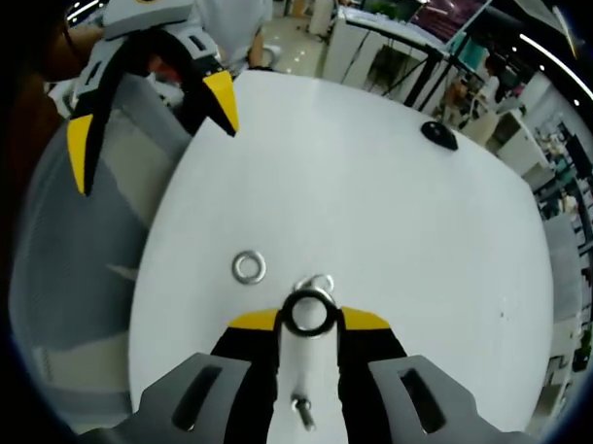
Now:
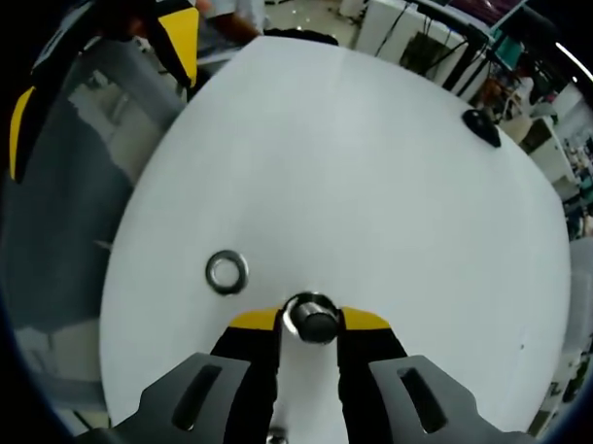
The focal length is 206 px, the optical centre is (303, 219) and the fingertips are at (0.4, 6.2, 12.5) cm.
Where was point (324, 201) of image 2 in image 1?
[315, 210]
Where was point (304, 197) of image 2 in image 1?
[300, 208]
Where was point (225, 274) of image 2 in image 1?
[248, 269]
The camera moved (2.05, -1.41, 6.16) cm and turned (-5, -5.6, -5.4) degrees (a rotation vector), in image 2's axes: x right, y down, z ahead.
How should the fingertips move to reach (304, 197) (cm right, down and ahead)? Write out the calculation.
Match in image 1: (300, 208)
Lens distortion: small
Corrected for the turn = (300, 208) rotated by (5, 5.6, 5.4) degrees = (322, 190)
Parallax in x = 322 - 304 = 18 px
Pixels from centre = 322 - 303 = 19 px
Depth = (focal length * move right - pixels from centre * move ahead) / parallax = (206 * 2.05 - 19 * 6.16) / 18 = (422.3 - 117.04) / 18 = 305.26 / 18 = 17.0 cm
Right of the camera = (x - centre x) * depth / focal length = (304 - 303) * 17.0 / 206 = 0.1 cm
Down from the camera = (y - centre y) * depth / focal length = (197 - 219) * 17.0 / 206 = -1.8 cm
From the fingertips = (right, down, depth) - fingertips = (0.1, -1.8, 17.0) - (0.4, 6.2, 12.5) = (-0.3, -8.0, 4.5) cm
Between the fingers? no
